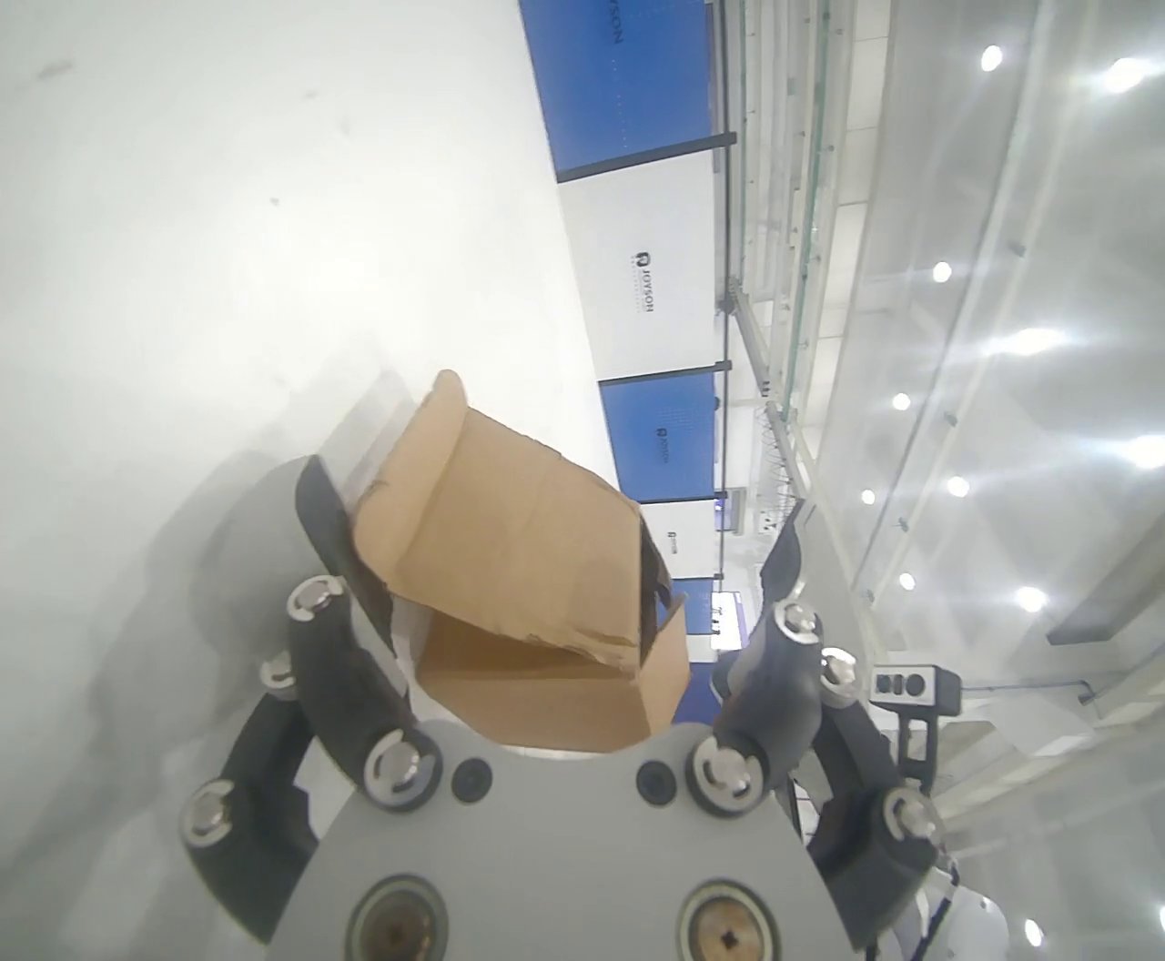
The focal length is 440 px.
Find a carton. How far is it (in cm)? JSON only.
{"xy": [536, 545], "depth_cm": 13.9}
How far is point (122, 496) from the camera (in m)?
0.074
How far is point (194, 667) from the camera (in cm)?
8.4
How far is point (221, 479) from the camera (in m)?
0.093
